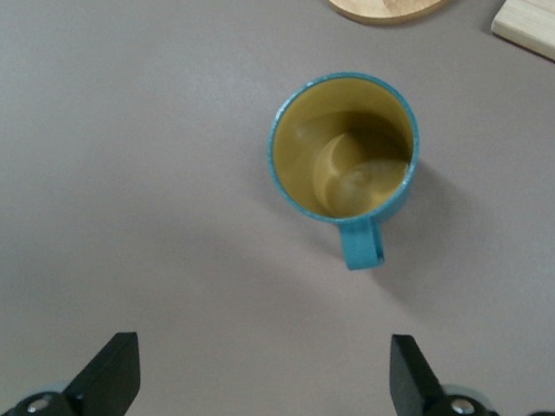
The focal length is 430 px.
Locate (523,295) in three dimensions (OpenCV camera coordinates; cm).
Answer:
(16.2, 5.7, 27.5)

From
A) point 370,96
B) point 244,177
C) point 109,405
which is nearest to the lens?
point 109,405

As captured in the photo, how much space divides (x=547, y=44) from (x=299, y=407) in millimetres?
305

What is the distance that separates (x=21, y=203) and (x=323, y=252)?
0.30 metres

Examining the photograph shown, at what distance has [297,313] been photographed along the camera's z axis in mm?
319

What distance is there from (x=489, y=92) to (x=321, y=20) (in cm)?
14.3

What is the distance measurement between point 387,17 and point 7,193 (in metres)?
0.38

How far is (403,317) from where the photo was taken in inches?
11.65

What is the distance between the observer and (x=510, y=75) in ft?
0.97

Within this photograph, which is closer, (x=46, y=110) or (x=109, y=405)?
(x=109, y=405)

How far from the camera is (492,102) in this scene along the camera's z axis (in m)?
0.30

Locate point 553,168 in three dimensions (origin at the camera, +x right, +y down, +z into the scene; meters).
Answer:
(0.186, -0.027, 0.280)

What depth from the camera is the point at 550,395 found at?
0.864 feet

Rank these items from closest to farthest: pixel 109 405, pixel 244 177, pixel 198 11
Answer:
pixel 109 405
pixel 244 177
pixel 198 11

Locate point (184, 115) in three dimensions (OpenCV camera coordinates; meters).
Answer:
(-0.080, -0.080, 0.372)

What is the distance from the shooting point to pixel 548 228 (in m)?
0.28

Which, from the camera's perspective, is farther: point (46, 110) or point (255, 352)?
point (46, 110)

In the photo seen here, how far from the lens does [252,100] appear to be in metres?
0.35

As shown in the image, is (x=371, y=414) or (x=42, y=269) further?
(x=42, y=269)

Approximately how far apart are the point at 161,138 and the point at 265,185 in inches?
4.21

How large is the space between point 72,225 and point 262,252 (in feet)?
0.60

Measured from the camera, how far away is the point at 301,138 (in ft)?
0.92

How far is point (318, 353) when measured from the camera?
31.0 cm
